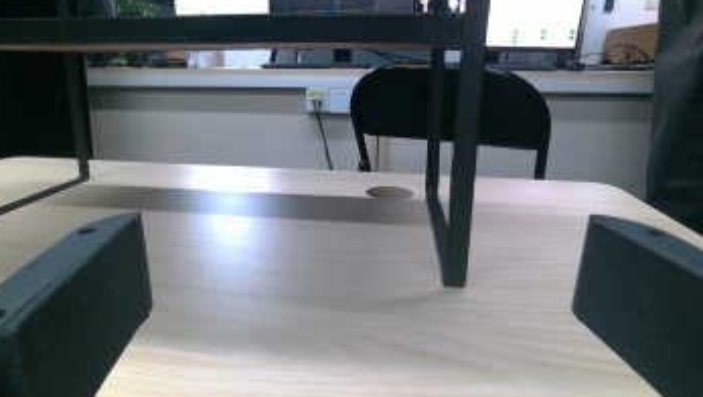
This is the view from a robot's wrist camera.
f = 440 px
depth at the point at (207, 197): 51 cm
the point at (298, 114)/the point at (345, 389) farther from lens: the point at (298, 114)
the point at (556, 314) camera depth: 29 cm
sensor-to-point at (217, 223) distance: 43 cm
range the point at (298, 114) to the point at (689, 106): 112 cm
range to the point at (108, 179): 58 cm
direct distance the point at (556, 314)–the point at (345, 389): 15 cm
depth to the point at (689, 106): 113 cm
